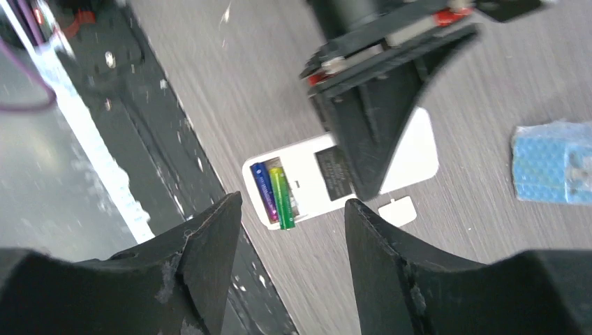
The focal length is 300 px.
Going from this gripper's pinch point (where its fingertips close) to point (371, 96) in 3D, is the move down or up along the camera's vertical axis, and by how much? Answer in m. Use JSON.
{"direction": "up", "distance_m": 0.061}

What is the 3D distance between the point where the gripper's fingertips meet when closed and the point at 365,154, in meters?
0.07

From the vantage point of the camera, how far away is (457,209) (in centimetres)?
43.6

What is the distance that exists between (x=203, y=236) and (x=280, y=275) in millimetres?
346

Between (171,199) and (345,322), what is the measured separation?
11.72 inches

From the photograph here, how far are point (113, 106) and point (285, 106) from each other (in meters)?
0.21

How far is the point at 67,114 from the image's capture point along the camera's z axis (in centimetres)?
35.9

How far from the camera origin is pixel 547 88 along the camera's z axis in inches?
17.05

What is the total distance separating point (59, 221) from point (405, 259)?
1.442ft

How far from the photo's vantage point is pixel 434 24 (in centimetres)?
17.0

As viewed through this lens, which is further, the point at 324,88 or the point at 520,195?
the point at 520,195

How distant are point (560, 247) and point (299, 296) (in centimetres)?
41.2

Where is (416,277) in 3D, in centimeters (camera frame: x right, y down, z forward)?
(2.4, 2.2, 6.1)

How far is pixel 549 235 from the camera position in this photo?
1.507 feet

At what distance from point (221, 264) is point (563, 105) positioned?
54.7 cm

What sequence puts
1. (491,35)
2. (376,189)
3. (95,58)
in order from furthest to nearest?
(491,35) > (95,58) > (376,189)

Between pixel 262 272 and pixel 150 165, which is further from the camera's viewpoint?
pixel 262 272

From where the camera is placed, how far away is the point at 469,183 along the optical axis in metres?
0.43

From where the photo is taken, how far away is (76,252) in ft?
1.23

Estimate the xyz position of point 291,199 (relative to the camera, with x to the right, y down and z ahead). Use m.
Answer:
(-0.004, 0.022, 0.210)

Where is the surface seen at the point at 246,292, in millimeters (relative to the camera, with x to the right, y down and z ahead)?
(-70, 168, 410)

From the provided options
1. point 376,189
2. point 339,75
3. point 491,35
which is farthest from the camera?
point 491,35

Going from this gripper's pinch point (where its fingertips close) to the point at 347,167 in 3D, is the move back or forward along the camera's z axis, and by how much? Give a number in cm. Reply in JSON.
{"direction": "forward", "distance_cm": 5.0}

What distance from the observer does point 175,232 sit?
0.10 m

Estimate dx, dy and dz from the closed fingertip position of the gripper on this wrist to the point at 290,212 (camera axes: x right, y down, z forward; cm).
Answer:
(-0.2, 1.4, 6.1)

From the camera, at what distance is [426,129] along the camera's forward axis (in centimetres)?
20.7

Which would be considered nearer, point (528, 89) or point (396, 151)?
point (396, 151)
